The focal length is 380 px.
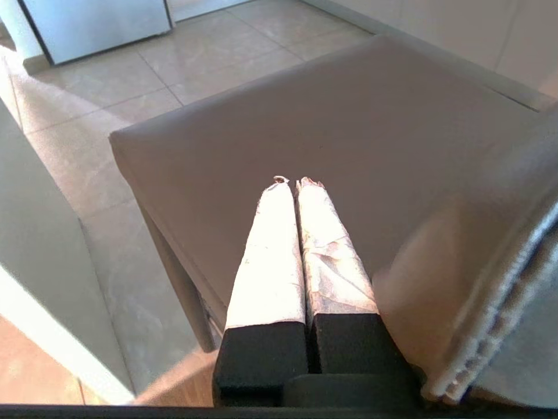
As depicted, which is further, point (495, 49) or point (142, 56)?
point (142, 56)

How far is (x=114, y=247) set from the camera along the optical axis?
1.055 metres

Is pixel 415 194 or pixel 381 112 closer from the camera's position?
pixel 415 194

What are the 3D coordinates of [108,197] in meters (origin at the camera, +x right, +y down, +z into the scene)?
(-0.557, -0.039, 1.202)

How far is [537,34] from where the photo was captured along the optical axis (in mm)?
1155

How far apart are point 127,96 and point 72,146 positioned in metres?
0.396

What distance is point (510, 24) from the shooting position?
1206 millimetres

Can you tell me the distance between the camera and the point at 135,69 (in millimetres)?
1855

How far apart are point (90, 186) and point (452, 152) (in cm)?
122.5

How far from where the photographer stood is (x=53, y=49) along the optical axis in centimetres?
178.4

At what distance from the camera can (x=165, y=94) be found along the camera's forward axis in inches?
66.25

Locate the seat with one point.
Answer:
(323,128)

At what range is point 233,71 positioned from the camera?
1827mm

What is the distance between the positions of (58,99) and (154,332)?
1320mm

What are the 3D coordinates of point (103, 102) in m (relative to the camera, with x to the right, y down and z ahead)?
(-0.778, -0.475, 1.634)

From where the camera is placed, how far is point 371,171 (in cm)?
27.5

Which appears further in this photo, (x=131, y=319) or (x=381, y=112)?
(x=131, y=319)

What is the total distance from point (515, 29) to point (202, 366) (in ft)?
4.381
